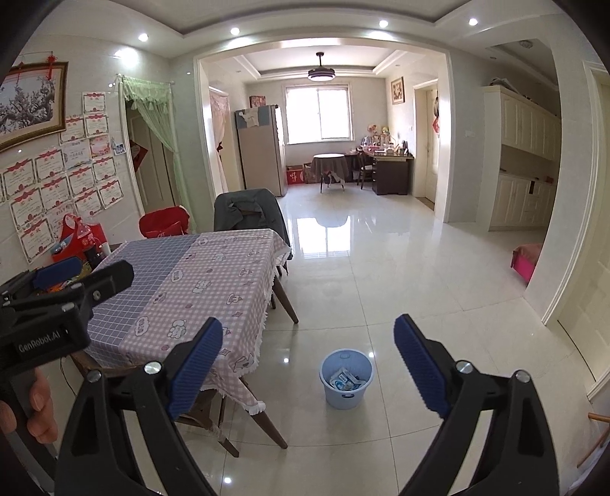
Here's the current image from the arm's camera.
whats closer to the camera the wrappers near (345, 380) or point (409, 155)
wrappers near (345, 380)
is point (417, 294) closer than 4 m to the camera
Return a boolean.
True
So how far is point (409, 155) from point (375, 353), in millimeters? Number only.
3901
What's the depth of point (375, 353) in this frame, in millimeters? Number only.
1301
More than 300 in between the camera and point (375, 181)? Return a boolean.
False
